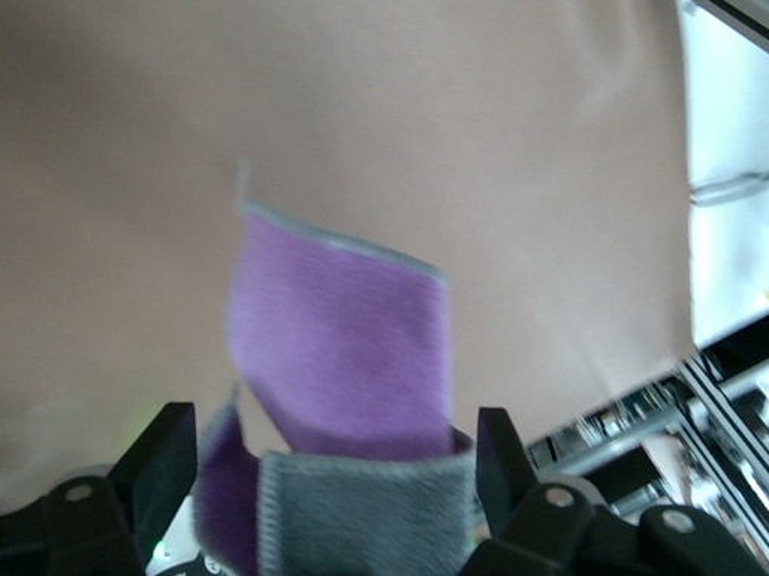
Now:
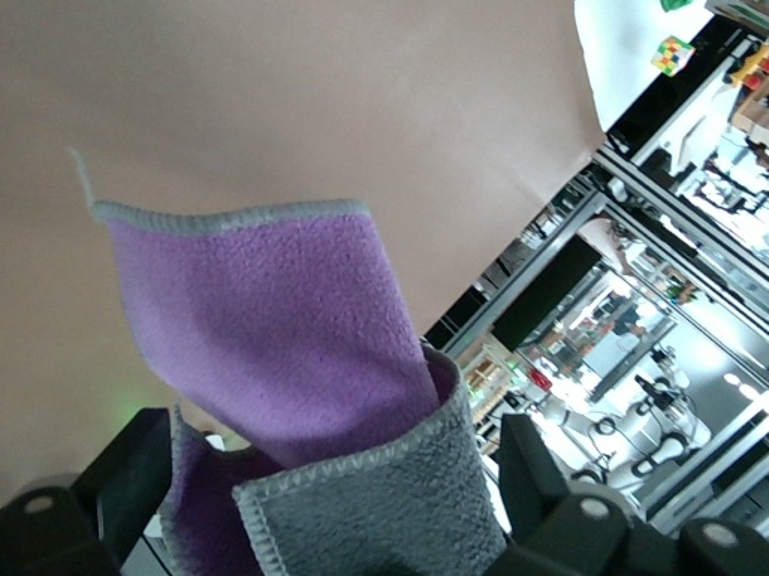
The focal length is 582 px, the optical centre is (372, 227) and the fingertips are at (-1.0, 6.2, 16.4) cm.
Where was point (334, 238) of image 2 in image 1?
[411, 289]
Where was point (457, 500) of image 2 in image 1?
[439, 542]
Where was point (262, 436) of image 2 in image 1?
[298, 424]
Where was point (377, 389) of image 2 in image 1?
[402, 420]
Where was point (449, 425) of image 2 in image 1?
[451, 473]
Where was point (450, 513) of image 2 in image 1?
[429, 549]
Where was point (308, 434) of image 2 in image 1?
[335, 434]
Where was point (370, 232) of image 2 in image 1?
[440, 297]
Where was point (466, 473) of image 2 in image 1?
[454, 523]
